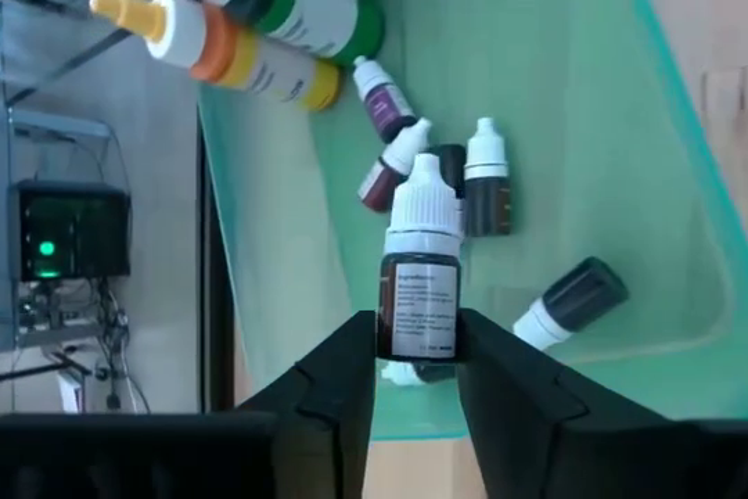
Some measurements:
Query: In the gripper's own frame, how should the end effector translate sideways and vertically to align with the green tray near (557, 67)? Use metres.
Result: right 0.061 m and up 0.065 m
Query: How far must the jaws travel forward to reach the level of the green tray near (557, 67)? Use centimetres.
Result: 9.5 cm
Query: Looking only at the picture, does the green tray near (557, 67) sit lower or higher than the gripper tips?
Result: higher
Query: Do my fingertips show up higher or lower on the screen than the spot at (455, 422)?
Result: higher
